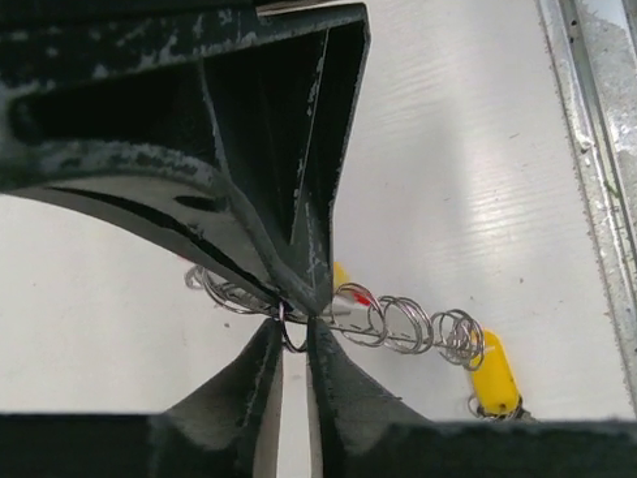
**Question:** I want to know how far the surface at (358, 378) is from the camera. [millimeters]
**Answer:** 98 millimetres.

**Question:** From the camera's point of view, which is nearer: the surface at (418, 218) or the surface at (252, 423)?
**Answer:** The surface at (252, 423).

**Question:** In this image, is the surface at (403, 117) over 200 millimetres away from the camera?
**Answer:** Yes.

**Question:** Is the separation between the surface at (198, 94) and the camera under 50 millimetres?
**Answer:** No.

